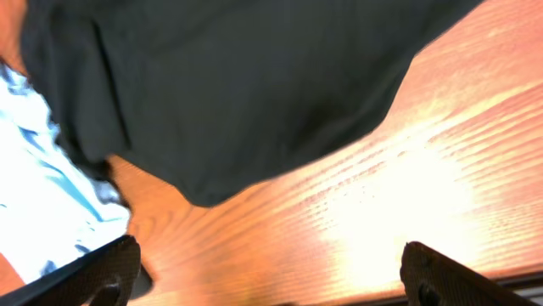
### Should the camera pan right to bring the cloth located at <64, 217> to the centre of the shot?
no

### Starting at the middle of the photo, does the path to the cloth located at <64, 217> head towards or away from the left border?
towards

